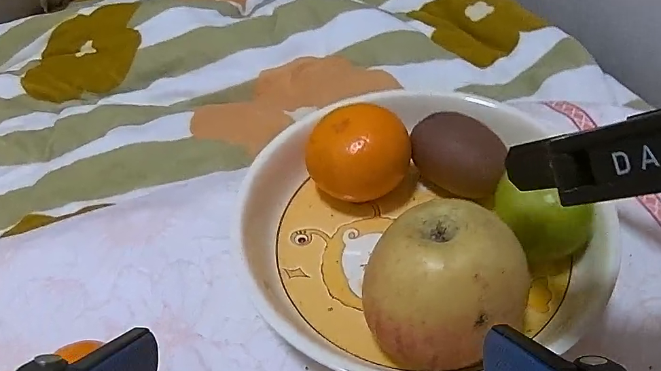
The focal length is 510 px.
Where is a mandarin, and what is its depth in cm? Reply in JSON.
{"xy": [360, 145], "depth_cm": 26.9}
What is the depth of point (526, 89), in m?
0.621
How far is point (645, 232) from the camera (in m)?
0.265
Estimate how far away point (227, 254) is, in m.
0.285
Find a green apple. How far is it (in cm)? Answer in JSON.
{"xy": [552, 230], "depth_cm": 22.6}
